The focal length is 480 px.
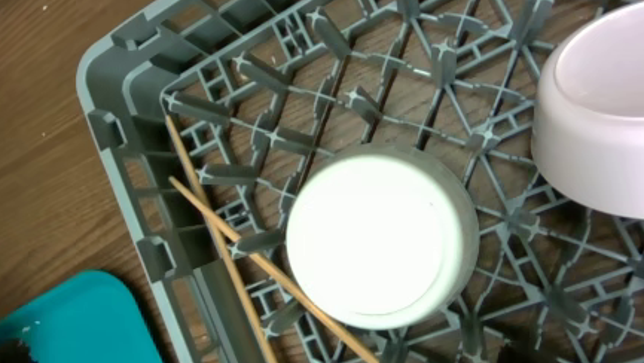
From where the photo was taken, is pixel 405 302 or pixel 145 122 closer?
pixel 405 302

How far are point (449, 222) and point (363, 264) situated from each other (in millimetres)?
50

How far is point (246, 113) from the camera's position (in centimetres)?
38.6

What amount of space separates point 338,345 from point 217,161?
0.17 m

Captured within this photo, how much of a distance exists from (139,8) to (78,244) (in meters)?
0.23

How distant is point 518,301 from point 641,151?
0.14 m

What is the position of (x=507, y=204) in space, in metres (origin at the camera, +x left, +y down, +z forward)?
(-0.120, 0.015, 0.332)

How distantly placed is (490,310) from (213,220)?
20.2 cm

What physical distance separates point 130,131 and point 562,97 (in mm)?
273

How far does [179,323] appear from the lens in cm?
29.4

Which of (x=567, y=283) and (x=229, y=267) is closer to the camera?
(x=567, y=283)

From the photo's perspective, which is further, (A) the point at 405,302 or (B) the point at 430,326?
(B) the point at 430,326

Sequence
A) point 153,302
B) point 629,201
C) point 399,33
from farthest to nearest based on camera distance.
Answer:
1. point 153,302
2. point 399,33
3. point 629,201

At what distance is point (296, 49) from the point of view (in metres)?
0.37

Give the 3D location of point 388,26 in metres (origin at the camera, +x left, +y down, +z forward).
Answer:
(-0.047, -0.113, 0.362)

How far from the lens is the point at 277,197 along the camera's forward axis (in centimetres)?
38.1

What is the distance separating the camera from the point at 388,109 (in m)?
0.36

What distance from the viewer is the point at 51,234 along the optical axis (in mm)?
443

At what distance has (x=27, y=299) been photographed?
44.9 centimetres

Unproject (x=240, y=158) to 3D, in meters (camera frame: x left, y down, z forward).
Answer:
(0.067, -0.019, 0.388)

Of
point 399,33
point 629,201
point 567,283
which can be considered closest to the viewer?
point 629,201

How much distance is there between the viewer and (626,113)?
0.748 ft

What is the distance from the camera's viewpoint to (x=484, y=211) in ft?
1.10
